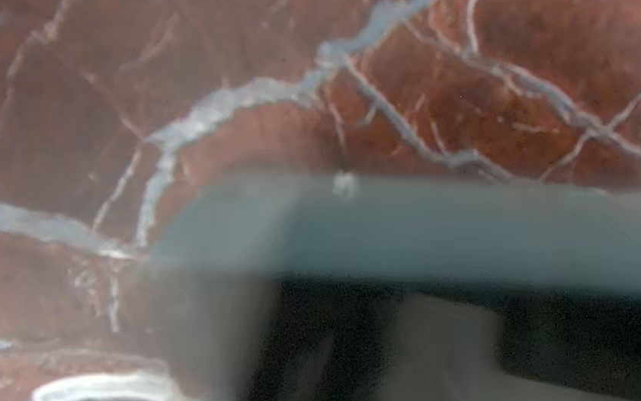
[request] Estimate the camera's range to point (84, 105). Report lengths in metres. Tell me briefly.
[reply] 0.088m.
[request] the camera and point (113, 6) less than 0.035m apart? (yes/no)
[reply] No
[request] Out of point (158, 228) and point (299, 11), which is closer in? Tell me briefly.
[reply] Point (299, 11) is the nearer one.
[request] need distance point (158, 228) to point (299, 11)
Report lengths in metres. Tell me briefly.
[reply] I get 0.042m.
